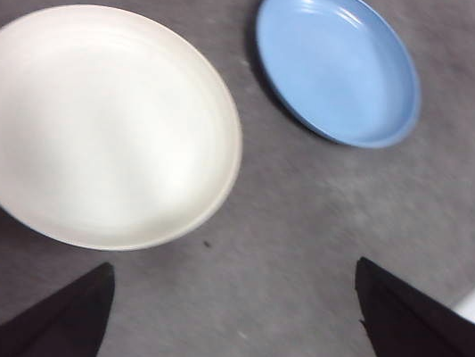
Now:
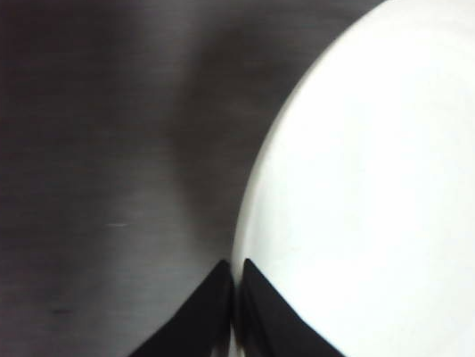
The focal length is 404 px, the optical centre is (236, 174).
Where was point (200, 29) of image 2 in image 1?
[19, 1]
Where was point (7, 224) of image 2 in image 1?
out of view
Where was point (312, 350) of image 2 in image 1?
on the gripper
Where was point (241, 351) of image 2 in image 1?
on the gripper
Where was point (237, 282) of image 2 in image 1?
on the gripper
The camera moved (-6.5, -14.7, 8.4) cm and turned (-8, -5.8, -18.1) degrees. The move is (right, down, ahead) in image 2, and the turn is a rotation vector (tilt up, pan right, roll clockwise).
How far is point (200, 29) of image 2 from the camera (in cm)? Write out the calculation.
In image 1: (19, 1)
Lens distortion: small
Without the rotation = (19, 1) rotated by (8, 5.8, 18.1) degrees = (128, -117)
Parallax in y = -117 - 29 = -146 px
Pixels from centre = -117 - 174 = -291 px
Depth = (focal length · move down - pixels from centre · move ahead) / parallax = (404 · (-14.7) - (-291) · 8.4) / (-146) = (-5938.8 - (-2444.4)) / (-146) = -3494.4 / (-146) = 23.9 cm
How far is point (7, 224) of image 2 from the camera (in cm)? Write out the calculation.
In image 1: out of view, so can't triangulate
Depth by eye ≈ 19.6 cm
